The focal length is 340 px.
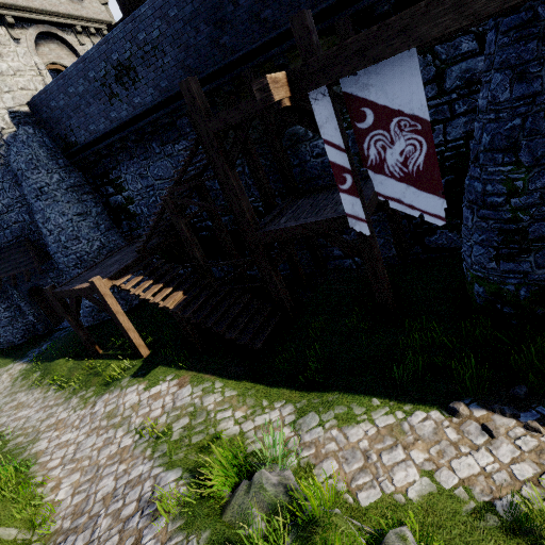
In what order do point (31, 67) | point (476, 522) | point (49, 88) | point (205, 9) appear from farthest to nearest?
point (31, 67) → point (49, 88) → point (205, 9) → point (476, 522)

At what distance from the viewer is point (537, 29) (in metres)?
5.08

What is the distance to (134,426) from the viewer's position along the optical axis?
351 inches

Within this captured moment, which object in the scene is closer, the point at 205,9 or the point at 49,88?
the point at 205,9

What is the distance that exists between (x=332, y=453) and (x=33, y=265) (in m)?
16.5

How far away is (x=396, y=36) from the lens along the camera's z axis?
413 cm

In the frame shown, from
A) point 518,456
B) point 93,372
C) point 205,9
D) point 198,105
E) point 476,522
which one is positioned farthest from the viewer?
point 93,372

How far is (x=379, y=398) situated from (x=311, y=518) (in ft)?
9.74

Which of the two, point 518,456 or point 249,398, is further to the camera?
point 249,398

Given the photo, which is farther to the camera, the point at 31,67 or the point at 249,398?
the point at 31,67

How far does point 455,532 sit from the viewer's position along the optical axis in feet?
14.8

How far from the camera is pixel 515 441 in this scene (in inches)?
199

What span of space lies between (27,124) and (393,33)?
1655cm

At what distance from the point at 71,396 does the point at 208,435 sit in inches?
276

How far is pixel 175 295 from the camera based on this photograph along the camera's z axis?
1067 centimetres

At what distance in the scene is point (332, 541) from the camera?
13.1 feet

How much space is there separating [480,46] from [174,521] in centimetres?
1151

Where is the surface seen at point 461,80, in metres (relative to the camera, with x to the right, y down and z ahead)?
(4.78, -4.88, 8.36)

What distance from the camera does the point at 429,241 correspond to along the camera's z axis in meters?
10.9

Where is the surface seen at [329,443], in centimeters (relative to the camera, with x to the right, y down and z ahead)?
(102, 303, 622)

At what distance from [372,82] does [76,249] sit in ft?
48.7

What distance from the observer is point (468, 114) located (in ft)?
28.5

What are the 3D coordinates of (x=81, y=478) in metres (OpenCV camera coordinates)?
(-4.37, 4.69, 8.06)
